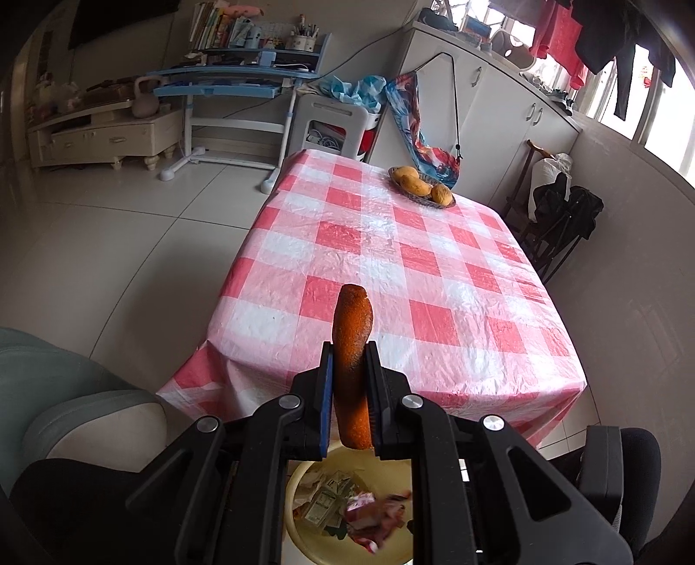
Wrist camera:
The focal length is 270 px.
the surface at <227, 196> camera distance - 1090mm
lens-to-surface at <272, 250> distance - 280mm
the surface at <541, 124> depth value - 1023mm
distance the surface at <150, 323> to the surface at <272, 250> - 574mm
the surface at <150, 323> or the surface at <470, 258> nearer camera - the surface at <470, 258>
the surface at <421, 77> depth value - 953mm
